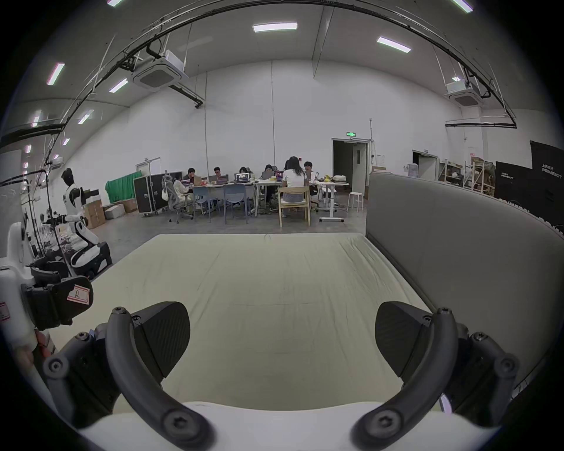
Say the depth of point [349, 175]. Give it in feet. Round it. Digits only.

21

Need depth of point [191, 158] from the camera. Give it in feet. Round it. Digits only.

18

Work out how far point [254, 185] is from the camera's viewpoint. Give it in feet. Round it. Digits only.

13

